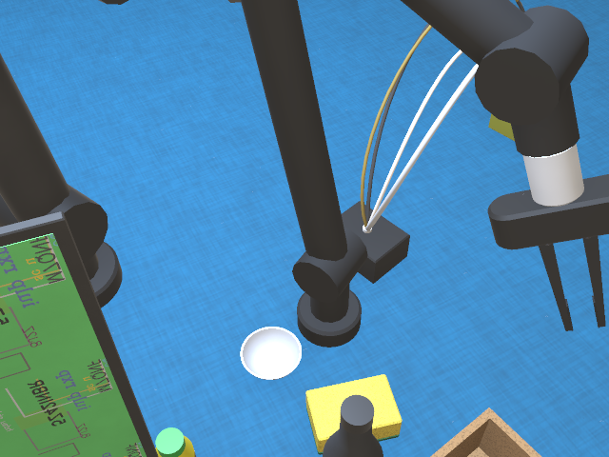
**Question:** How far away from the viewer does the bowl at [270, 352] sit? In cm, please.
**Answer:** 90.7

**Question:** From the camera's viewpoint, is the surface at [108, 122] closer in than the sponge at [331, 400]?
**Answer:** No.

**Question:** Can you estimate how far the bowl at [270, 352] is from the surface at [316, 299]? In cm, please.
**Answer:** 11.1

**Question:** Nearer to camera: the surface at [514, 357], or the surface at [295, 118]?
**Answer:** surface at [295, 118]

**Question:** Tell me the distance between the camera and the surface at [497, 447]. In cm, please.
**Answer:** 77.9

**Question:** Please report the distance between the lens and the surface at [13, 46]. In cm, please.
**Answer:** 143.6

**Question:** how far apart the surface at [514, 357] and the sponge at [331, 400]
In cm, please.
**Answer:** 26.3

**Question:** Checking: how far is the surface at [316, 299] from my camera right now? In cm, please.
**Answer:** 85.4

